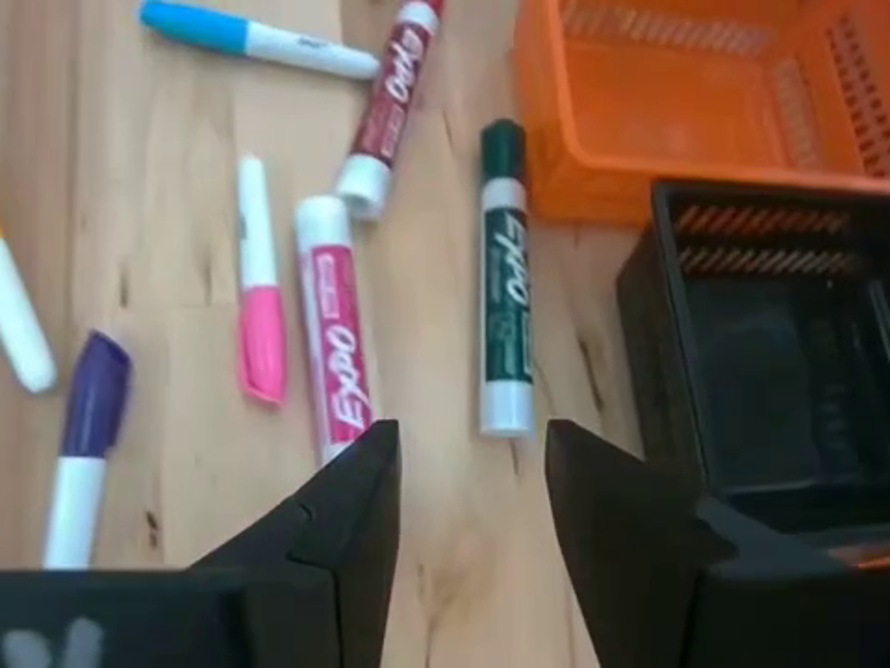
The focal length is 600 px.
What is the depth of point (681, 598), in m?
0.06
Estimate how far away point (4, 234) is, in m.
0.19
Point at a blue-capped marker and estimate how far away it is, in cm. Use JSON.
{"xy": [258, 39], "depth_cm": 22.3}
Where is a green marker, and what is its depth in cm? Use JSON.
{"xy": [507, 327], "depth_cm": 20.3}
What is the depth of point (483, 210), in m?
0.22
